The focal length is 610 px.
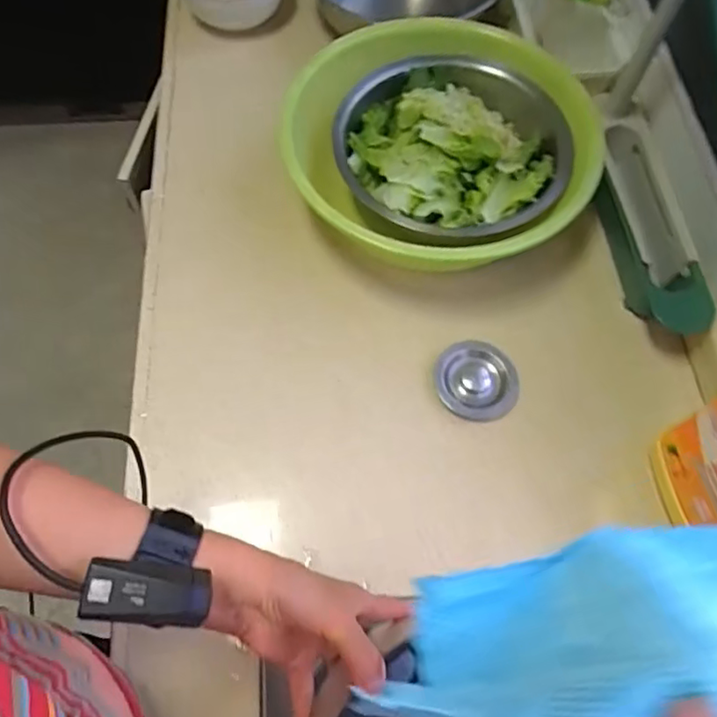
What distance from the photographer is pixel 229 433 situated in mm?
611

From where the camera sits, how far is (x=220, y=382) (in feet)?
2.07

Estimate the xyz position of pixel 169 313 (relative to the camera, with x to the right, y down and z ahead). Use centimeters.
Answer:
(-20.7, -5.0, 66.8)

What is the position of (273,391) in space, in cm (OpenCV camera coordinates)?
(-8.8, 3.4, 63.0)

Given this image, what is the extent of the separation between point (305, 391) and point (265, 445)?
69 millimetres

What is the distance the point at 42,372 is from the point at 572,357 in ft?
4.98

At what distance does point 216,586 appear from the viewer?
393 mm

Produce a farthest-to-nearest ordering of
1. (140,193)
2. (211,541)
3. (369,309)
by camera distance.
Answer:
(140,193) > (369,309) > (211,541)

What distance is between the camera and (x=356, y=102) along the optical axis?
2.347ft

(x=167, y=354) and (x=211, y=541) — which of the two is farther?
(x=167, y=354)

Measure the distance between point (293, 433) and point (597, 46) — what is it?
2.155ft

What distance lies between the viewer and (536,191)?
0.63 m

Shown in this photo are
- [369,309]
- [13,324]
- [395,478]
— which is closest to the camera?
[395,478]

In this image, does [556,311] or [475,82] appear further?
[475,82]

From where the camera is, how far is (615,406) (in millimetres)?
638

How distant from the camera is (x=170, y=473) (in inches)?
23.33

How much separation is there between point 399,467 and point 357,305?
0.19 metres

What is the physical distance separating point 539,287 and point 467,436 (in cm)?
20.0

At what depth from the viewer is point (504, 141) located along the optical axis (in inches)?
27.94

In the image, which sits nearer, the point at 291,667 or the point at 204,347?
the point at 291,667

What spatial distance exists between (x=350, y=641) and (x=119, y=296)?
4.823ft

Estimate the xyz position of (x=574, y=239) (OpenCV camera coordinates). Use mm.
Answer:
(247, -136, 698)

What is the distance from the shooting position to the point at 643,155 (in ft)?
2.34
